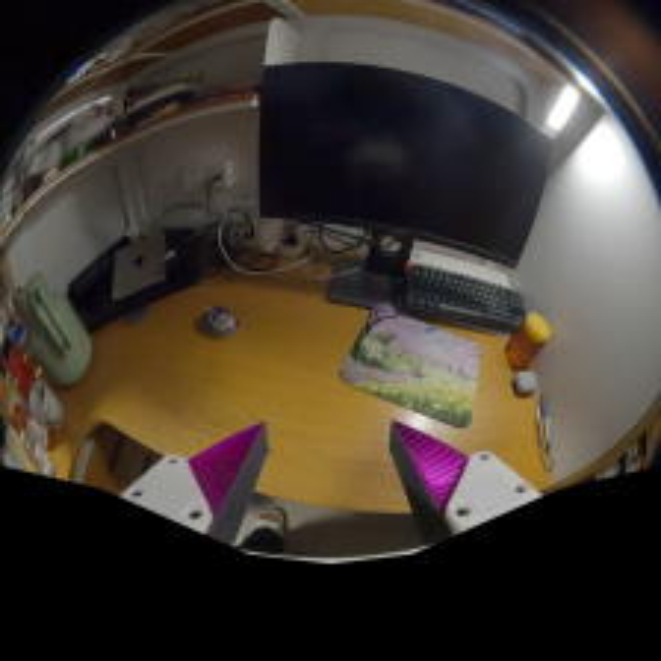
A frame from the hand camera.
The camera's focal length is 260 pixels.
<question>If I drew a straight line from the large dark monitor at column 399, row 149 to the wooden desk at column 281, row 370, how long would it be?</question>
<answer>44 cm</answer>
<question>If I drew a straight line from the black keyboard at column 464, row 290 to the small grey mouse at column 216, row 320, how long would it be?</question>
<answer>56 cm</answer>
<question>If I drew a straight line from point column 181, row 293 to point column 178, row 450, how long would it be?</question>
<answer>40 cm</answer>
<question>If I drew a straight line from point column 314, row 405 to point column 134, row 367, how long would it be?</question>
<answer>39 cm</answer>
